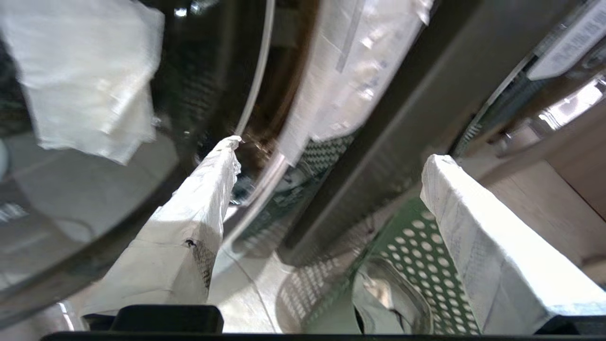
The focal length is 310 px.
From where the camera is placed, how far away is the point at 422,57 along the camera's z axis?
216 mm

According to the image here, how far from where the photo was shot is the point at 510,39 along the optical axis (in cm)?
21.8

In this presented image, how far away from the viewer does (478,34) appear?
0.670ft

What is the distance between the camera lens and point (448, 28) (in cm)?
19.9

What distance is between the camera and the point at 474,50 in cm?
21.5

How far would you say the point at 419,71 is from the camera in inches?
8.73
